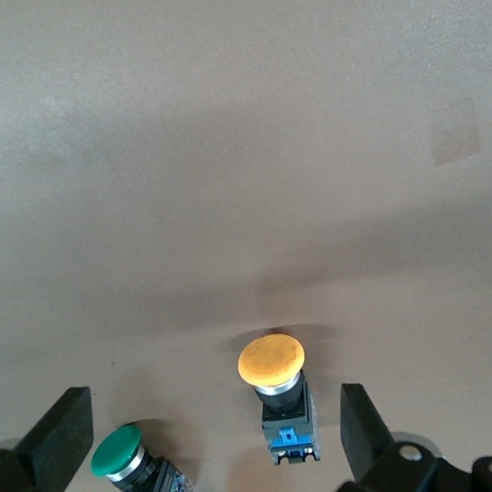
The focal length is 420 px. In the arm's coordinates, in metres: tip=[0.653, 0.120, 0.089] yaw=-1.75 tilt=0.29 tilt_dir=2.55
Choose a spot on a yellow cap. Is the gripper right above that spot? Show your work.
Yellow cap: pixel (270, 361)
Going straight down, the gripper lands at: (247, 281)
Offset right in the picture ≈ 0.015 m
Offset up in the picture ≈ -0.036 m
Picture right, in the arm's axes = (cos(yaw), sin(yaw)) = (cos(-1.75), sin(-1.75)) = (-0.178, -0.984)
Picture up, in the arm's axes = (-sin(yaw), cos(yaw)) = (0.984, -0.178)
Move = offset right · picture right + offset up · picture up = 0.015 · (-0.178, -0.984) + (-0.036) · (0.984, -0.178) = (-0.038, -0.008) m
New position = tip + move = (0.653, 0.120) + (-0.038, -0.008) = (0.615, 0.112) m
Distance to move = √((-0.038)² + (-0.008)²) = 0.039 m
Lined up (within 0.02 m)? 0.039 ≥ 0.02, so no
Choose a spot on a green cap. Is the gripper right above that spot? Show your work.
Green cap: pixel (112, 456)
Going straight down, the gripper lands at: (247, 281)
Offset right in the picture ≈ -0.091 m
Offset up in the picture ≈ -0.120 m
Picture right, in the arm's axes = (cos(yaw), sin(yaw)) = (cos(-1.75), sin(-1.75)) = (-0.178, -0.984)
Picture up, in the arm's axes = (-sin(yaw), cos(yaw)) = (0.984, -0.178)
Move = offset right · picture right + offset up · picture up = -0.091 · (-0.178, -0.984) + (-0.120) · (0.984, -0.178) = (-0.102, 0.111) m
New position = tip + move = (0.653, 0.120) + (-0.102, 0.111) = (0.551, 0.231) m
Distance to move = √((-0.102)² + 0.111²) = 0.151 m
Lined up (within 0.02 m)? 0.151 ≥ 0.02, so no
